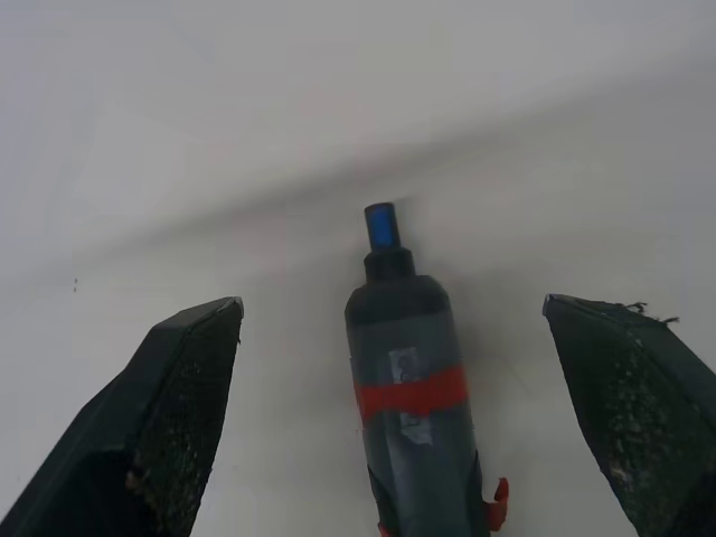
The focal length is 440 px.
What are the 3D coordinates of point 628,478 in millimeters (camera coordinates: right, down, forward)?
(45, 34, 72)

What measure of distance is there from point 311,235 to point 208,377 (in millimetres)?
88

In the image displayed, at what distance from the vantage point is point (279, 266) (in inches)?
6.25

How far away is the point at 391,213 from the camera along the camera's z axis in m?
0.144

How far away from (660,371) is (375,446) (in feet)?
0.288

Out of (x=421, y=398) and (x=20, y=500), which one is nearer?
(x=20, y=500)

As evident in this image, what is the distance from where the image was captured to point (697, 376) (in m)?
0.062

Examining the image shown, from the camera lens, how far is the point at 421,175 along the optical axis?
16.0 cm

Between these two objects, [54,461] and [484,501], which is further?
[484,501]

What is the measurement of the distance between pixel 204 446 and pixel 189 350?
1.9 cm

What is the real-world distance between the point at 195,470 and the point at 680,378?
0.249 feet

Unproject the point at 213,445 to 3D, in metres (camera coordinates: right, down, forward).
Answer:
(-0.026, 0.033, 0.082)

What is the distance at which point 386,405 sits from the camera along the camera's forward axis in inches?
5.16

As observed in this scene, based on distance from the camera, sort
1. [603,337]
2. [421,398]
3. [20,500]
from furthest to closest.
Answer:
[421,398] → [603,337] → [20,500]

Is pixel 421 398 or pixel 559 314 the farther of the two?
pixel 421 398

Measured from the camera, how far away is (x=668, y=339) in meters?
0.069

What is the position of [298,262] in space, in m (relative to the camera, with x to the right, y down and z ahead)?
(-0.020, -0.003, 0.159)

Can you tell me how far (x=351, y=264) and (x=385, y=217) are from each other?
24 millimetres

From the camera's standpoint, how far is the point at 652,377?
0.216 feet

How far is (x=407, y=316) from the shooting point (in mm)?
133

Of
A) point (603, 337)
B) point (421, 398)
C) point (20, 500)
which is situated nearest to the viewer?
point (20, 500)

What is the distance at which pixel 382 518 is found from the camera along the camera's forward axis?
0.133 metres

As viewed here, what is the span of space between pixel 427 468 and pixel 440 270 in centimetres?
6.5
